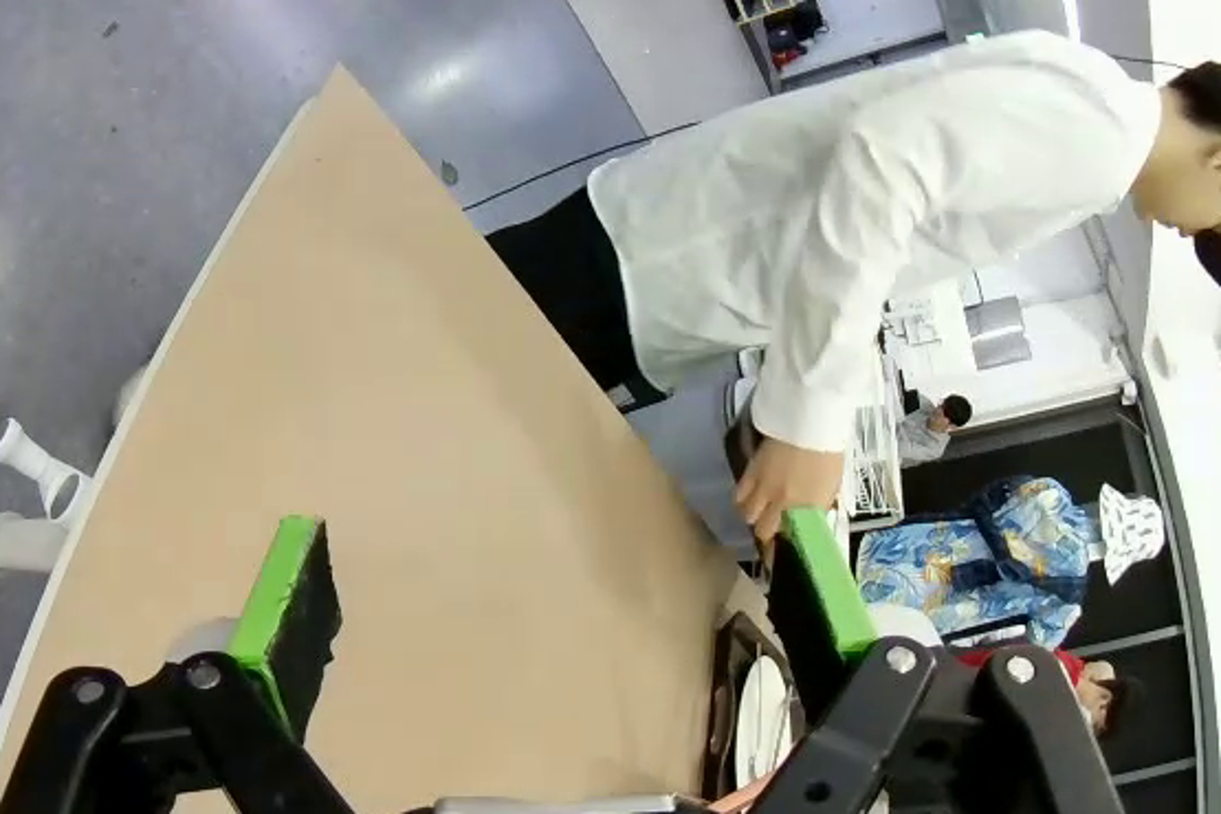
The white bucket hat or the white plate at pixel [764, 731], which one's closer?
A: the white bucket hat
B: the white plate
B
